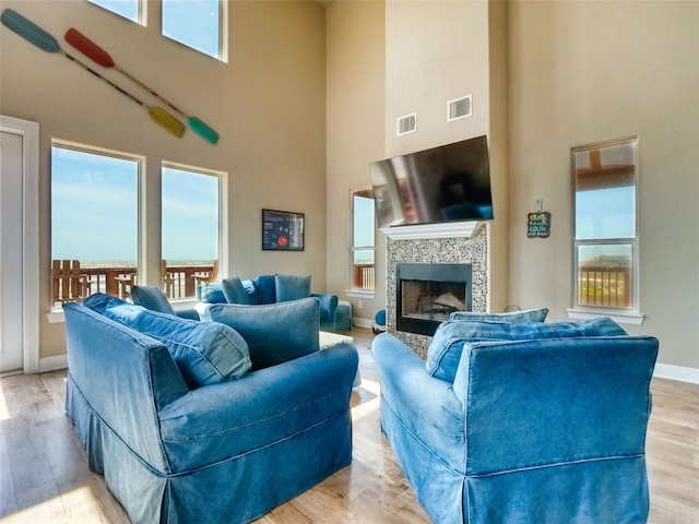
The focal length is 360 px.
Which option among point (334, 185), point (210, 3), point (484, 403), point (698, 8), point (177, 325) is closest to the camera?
point (484, 403)

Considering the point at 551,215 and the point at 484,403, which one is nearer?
the point at 484,403

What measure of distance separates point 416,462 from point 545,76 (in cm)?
432

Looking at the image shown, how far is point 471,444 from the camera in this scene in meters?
1.27

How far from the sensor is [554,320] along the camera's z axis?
13.2 feet

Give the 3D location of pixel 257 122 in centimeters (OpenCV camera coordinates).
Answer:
(-140, -211, 544)

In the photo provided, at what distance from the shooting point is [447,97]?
4195 millimetres

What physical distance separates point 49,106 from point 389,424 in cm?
443

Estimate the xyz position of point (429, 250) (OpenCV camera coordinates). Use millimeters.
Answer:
(989, -141, 4426)

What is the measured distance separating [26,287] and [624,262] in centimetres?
595

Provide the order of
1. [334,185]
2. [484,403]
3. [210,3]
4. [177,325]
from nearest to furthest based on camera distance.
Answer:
[484,403]
[177,325]
[210,3]
[334,185]

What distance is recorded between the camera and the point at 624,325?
11.8 ft

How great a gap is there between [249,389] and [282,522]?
61cm

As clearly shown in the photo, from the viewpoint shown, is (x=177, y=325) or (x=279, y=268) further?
(x=279, y=268)

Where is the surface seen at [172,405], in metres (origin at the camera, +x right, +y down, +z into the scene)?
(-0.66, 0.53, 1.33)

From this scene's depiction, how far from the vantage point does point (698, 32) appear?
10.5 feet

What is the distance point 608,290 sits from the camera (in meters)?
3.71

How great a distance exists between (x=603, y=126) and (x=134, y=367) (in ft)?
14.9

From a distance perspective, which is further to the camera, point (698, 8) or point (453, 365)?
point (698, 8)

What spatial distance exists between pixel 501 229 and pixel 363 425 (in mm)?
2811

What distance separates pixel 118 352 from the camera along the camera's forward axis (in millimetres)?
1501

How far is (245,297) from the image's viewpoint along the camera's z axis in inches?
174

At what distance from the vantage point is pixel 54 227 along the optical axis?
3.74m
